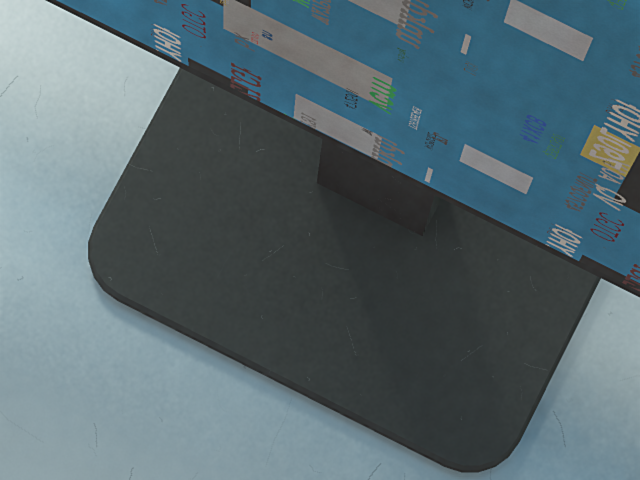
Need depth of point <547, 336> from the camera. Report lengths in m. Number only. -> 1.31
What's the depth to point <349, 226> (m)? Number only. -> 1.32
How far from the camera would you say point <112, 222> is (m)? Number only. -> 1.32
